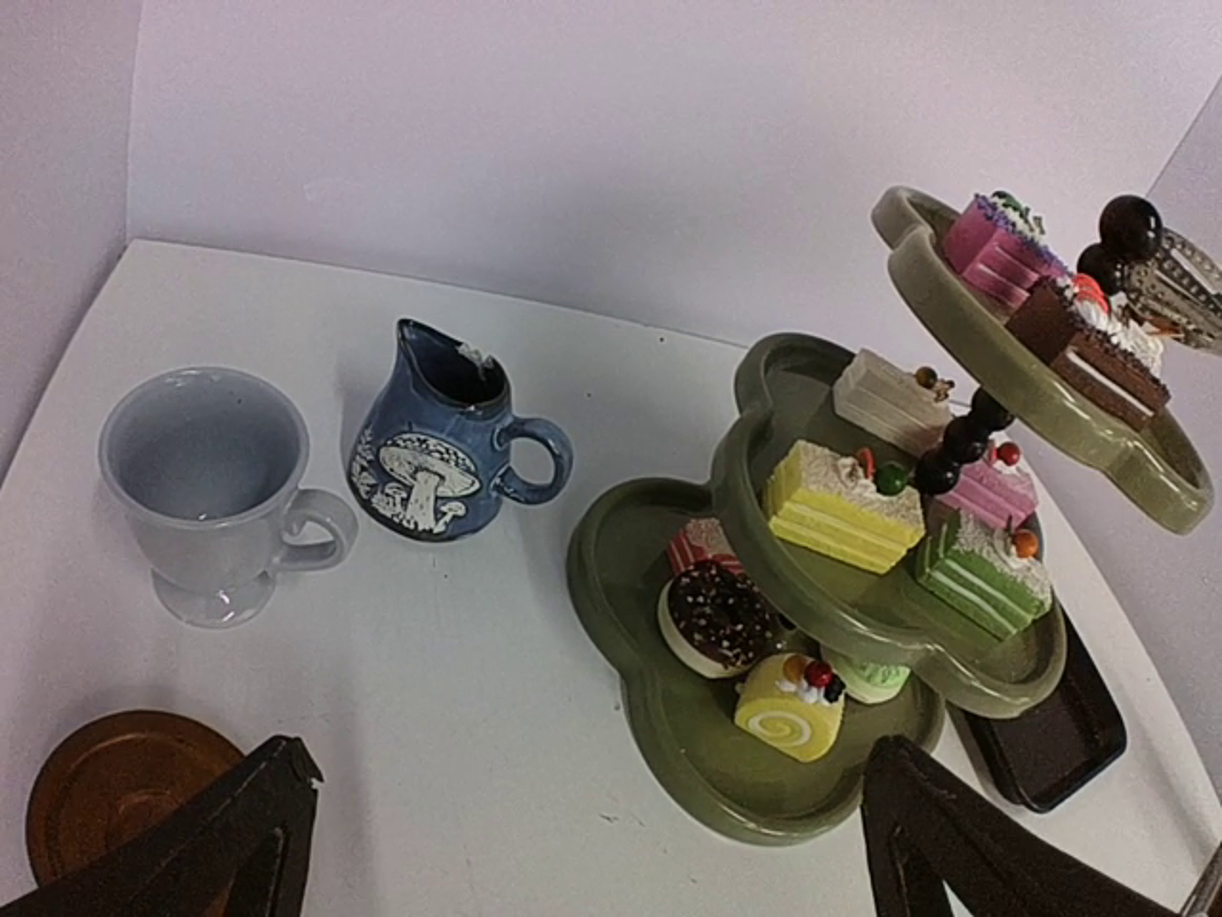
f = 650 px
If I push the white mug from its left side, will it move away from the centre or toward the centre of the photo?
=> Toward the centre.
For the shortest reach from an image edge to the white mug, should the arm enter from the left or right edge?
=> Left.
